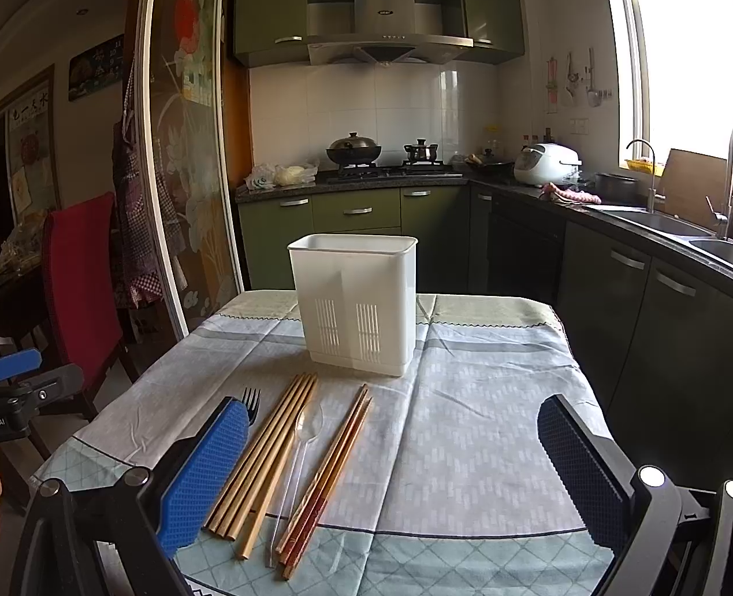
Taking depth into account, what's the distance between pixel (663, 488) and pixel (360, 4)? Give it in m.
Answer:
2.36 m.
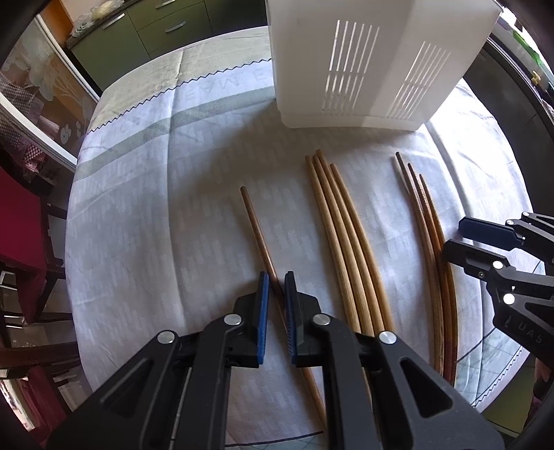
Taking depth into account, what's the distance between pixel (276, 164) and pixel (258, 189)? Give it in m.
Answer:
0.02 m.
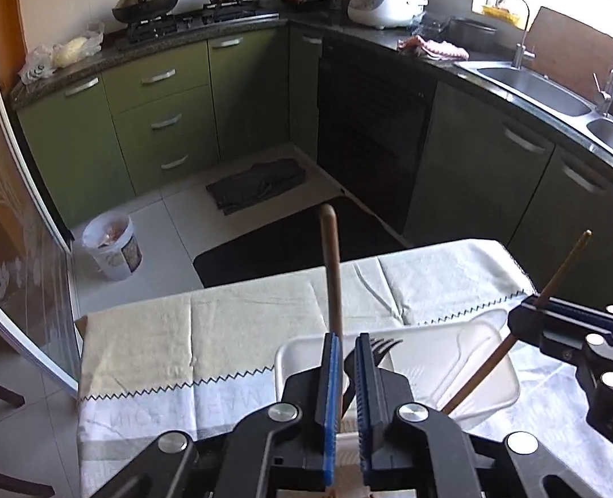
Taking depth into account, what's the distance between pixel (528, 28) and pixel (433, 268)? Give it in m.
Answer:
1.26 m.
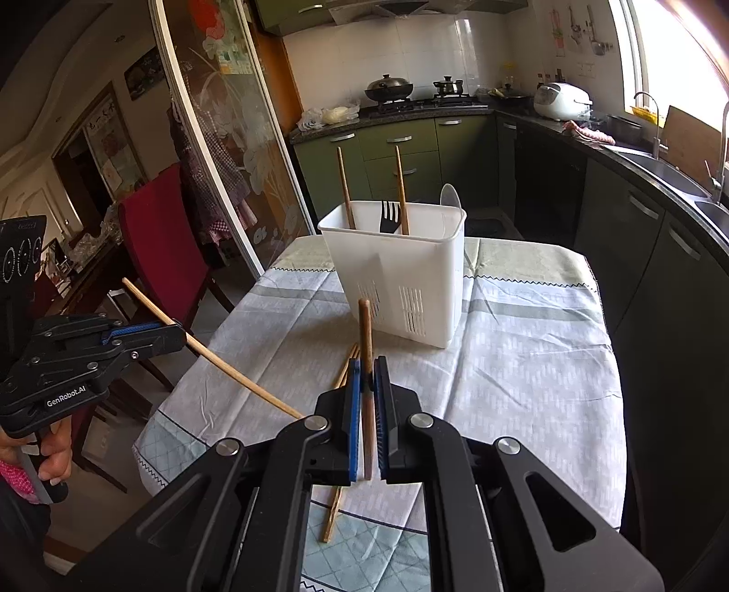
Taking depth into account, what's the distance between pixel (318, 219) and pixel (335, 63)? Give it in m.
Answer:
1.25 m.
